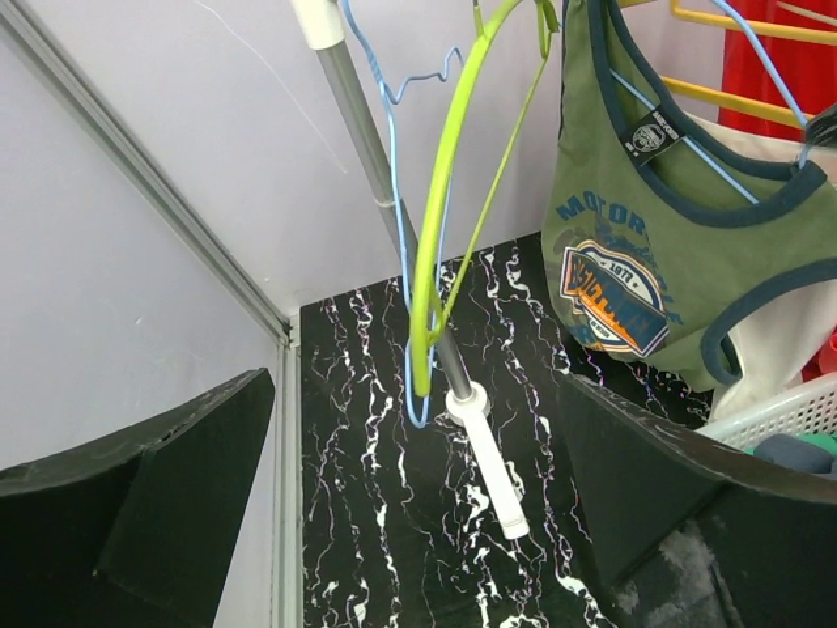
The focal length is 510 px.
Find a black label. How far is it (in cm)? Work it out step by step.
Pixel: (655, 134)
Edges: (638, 122), (662, 152)
Size in pixels = √((662 - 638)² + (152 - 122)²) = 38 px
Physical size ≈ 3.4 cm
Distance from the camera = focal length × physical size / size in pixels = 510 × 3.4 / 38 = 45.6 cm
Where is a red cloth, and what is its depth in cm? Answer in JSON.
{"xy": [806, 66], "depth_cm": 46.7}
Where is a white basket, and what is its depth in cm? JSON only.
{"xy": [806, 408], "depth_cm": 50.7}
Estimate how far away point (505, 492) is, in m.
0.608
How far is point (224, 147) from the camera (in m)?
0.659
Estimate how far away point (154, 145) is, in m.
0.641
